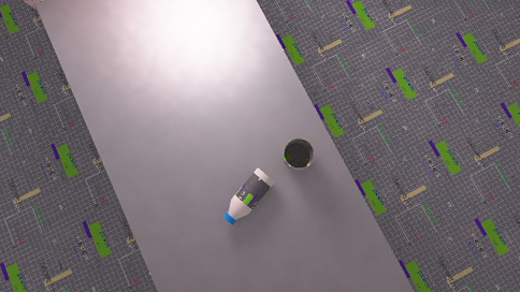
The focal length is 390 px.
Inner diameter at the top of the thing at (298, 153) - 6.6 cm
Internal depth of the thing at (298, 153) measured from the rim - 8.6 cm
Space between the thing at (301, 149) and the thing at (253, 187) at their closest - 4.8 cm
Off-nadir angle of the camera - 6°
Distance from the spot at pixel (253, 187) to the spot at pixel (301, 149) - 15.7 cm
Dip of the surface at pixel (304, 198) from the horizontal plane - 0°
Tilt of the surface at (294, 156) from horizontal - 0°
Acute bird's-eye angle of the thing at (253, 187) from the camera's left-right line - 50°
